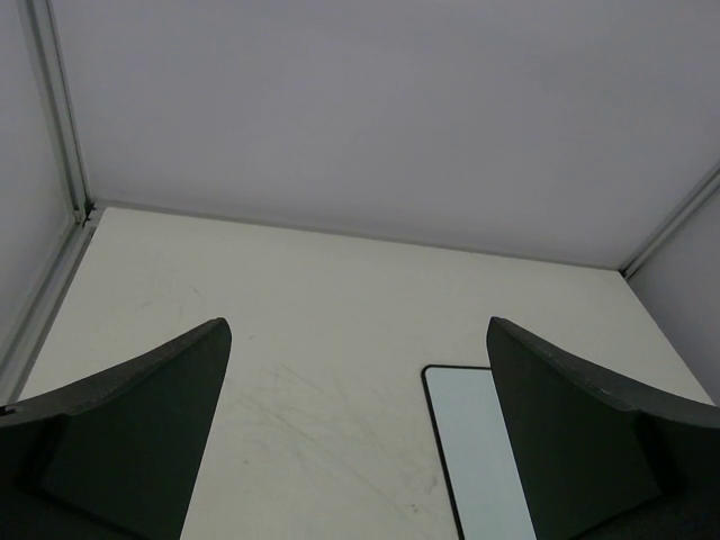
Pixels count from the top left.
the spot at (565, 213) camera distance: 92.7 cm
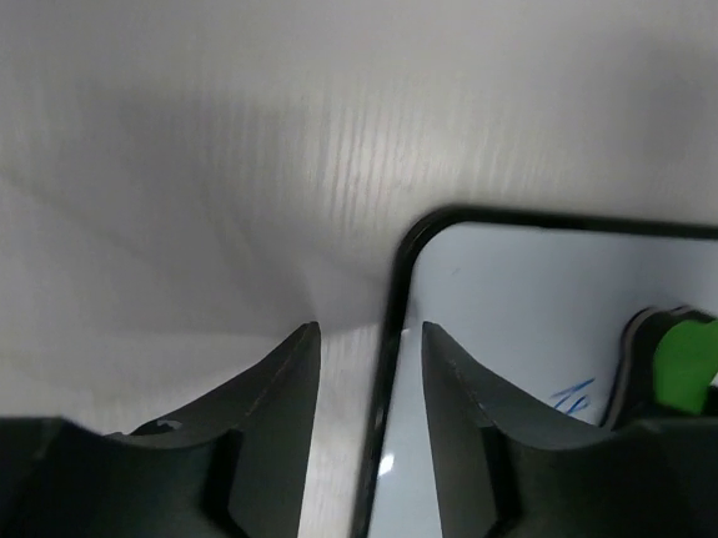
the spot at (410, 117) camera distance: 14.1 cm
